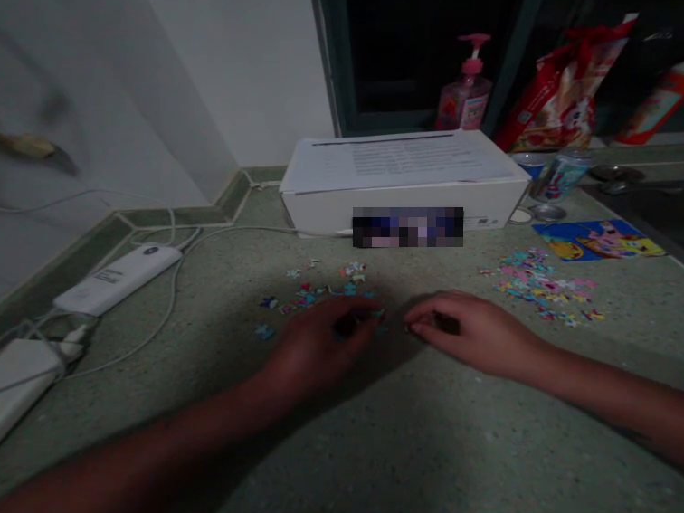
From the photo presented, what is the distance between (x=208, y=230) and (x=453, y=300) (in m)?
0.45

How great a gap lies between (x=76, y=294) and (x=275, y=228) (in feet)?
0.92

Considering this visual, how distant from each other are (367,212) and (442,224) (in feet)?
0.39

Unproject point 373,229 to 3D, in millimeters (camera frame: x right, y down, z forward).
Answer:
(49, -54, 415)

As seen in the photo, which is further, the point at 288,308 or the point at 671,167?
the point at 671,167

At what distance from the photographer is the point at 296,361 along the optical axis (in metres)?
0.25

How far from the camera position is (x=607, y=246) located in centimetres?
38.8

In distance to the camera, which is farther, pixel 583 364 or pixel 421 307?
pixel 421 307

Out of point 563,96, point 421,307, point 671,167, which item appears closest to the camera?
point 421,307

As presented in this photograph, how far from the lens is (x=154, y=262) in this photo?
0.45 m

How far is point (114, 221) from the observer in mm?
521

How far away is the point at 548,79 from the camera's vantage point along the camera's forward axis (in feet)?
1.41

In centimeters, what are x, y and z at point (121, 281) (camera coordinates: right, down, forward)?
(-29.9, 4.3, 41.8)

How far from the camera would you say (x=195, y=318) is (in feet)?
1.29

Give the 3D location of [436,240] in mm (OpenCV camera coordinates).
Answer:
(145, -32, 416)

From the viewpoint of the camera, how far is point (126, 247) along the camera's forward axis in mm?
518

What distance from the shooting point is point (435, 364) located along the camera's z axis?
30.9 cm

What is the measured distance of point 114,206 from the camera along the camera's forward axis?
50.1 cm

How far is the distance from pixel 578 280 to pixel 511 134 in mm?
422

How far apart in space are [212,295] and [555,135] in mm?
697

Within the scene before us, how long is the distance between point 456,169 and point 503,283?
0.22 meters

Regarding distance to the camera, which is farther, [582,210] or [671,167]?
[671,167]

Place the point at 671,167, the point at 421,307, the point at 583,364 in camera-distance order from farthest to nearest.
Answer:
the point at 671,167 → the point at 421,307 → the point at 583,364
